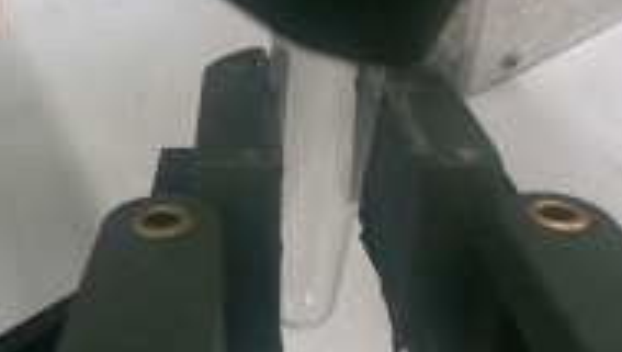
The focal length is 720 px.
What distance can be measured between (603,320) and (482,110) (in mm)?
171

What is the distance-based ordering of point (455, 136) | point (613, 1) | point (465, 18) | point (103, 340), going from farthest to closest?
point (613, 1), point (465, 18), point (455, 136), point (103, 340)

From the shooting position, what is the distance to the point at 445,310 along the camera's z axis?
0.08m

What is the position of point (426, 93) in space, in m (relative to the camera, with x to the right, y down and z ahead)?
(0.014, -0.010, 0.090)

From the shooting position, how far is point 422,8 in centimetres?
6.6

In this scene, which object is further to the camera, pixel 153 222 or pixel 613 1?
pixel 613 1

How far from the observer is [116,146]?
226 mm

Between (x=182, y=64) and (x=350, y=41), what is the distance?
7.46 inches

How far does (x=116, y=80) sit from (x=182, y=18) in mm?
38

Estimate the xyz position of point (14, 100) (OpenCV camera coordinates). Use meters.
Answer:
(-0.103, -0.026, 0.241)

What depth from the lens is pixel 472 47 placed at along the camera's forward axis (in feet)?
0.72

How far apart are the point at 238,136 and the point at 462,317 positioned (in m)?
0.03

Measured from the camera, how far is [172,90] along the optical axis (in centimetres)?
24.1

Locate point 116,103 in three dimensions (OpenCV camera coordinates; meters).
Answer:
(-0.066, -0.025, 0.238)

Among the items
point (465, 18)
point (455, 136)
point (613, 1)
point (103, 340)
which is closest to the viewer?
point (103, 340)

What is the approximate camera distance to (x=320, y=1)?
6.5 centimetres

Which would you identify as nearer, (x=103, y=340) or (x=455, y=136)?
(x=103, y=340)

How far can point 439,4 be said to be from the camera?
0.07m

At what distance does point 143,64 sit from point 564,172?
5.65 inches

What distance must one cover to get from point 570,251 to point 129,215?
0.04m

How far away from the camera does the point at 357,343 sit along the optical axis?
0.597 ft

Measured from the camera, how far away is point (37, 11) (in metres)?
0.27
